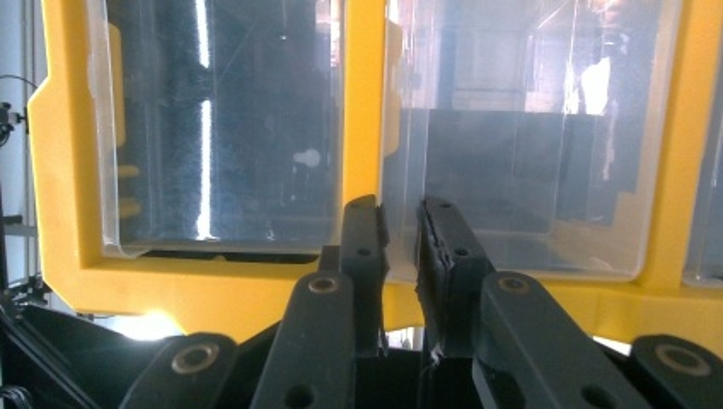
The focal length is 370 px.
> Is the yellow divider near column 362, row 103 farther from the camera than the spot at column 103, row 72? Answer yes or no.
No
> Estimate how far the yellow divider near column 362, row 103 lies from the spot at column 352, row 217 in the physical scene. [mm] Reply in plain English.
The estimated distance from the yellow divider near column 362, row 103 to the spot at column 352, row 217 is 29 mm.
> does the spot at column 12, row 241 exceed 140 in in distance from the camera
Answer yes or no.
No
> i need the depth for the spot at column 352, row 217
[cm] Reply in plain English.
The spot at column 352, row 217 lies at roughly 9.0 cm from the camera.
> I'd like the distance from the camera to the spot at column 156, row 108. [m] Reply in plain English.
The spot at column 156, row 108 is at a depth of 0.127 m.
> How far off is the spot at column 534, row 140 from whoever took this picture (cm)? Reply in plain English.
The camera is separated from the spot at column 534, row 140 by 10.2 cm.
